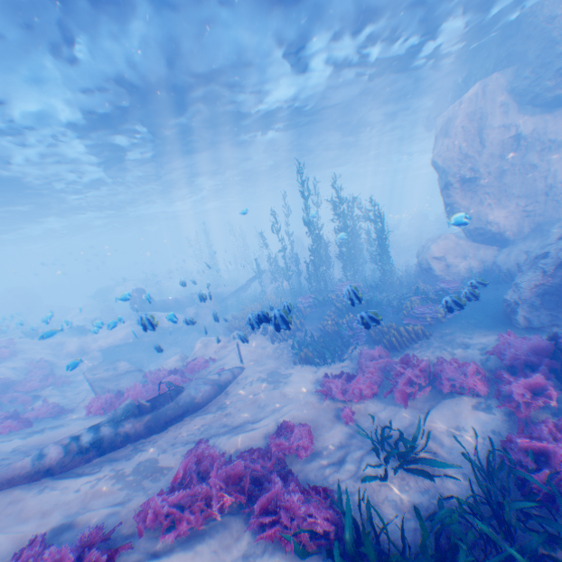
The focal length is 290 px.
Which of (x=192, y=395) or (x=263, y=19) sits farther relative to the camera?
(x=263, y=19)

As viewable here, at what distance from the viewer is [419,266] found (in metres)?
15.1

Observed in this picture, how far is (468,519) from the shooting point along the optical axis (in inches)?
185

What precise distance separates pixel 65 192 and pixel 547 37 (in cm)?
3320

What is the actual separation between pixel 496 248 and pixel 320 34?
12224mm

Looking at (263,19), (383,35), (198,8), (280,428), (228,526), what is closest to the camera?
(228,526)

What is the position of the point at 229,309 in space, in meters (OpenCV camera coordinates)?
(-3.91, 2.20, 22.29)

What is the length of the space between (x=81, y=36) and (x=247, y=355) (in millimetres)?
13068

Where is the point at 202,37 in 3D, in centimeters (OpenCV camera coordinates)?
(-288, -899, 1065)

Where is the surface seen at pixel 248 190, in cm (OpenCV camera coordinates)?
(-479, -1325, 4217)

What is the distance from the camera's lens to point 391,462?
6046 millimetres

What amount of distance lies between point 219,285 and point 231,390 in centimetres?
2211

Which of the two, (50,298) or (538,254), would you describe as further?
(50,298)

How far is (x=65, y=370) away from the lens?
748 inches

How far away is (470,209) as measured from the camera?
14.0 metres

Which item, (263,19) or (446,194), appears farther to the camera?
(446,194)

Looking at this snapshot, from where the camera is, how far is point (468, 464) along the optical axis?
5.52m

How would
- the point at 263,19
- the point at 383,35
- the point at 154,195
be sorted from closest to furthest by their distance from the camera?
the point at 263,19 < the point at 383,35 < the point at 154,195

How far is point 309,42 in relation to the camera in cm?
1213

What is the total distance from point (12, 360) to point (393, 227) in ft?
145

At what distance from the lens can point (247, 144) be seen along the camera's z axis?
22.9 m

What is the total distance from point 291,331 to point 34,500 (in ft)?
33.4

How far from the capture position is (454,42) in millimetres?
14400
